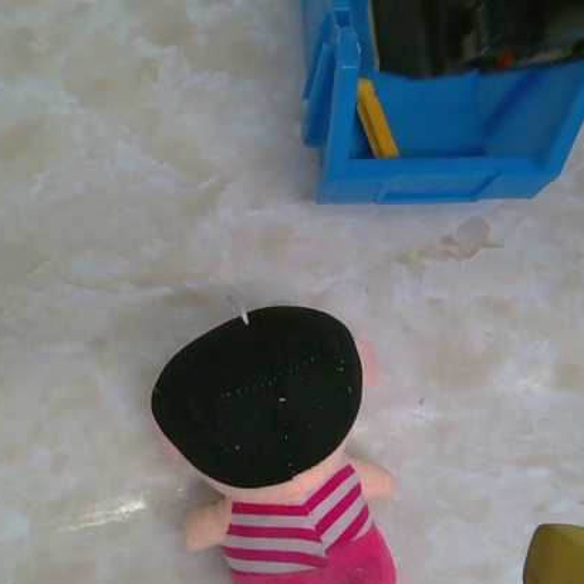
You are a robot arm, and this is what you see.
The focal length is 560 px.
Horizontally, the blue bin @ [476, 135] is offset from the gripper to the right.
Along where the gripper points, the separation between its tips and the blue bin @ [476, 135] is 0.377 m.
